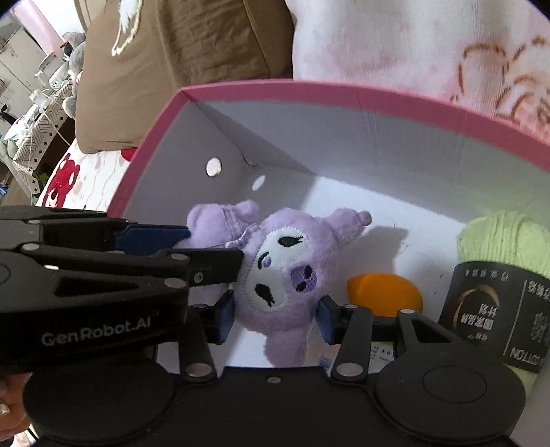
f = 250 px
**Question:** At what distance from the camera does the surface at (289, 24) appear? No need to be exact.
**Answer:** about 16 centimeters

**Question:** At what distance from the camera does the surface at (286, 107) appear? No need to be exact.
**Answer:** about 13 centimeters

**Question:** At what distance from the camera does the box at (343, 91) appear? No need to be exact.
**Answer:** about 10 centimeters

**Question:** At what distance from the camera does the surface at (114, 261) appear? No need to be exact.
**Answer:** about 8 centimeters

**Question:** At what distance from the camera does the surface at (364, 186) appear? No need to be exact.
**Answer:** about 18 centimeters

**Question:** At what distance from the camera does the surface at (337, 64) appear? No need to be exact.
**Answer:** about 13 centimeters

